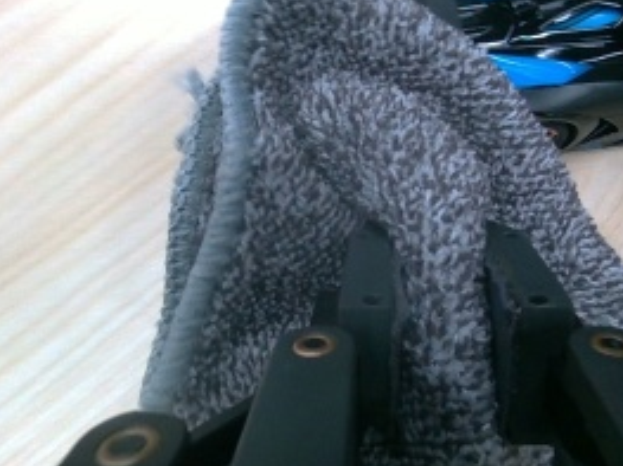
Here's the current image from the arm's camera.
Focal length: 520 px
[request] What distance is pixel (242,346) from the camera at? (in centimeters) A rough figure will do.
[reply] 9 centimeters.
[request] pixel (529,363) vs the grey terry cloth at (380,150), which is further away
[reply] The grey terry cloth at (380,150).
[request] Quick one: pixel (448,53) or pixel (22,417), which is farther out from the camera?
[reply] Pixel (22,417).
[request] So how far away from us is pixel (86,339) in this picture? (in centimeters) A rough figure will do.
[reply] 14 centimeters.
[request] distance from camera to pixel (133,107)? (in centimeters) A rough figure will do.
[reply] 16 centimeters.
[request] Depth of pixel (17,405) from the viewer? (in centimeters) A rough figure will do.
[reply] 14 centimeters.
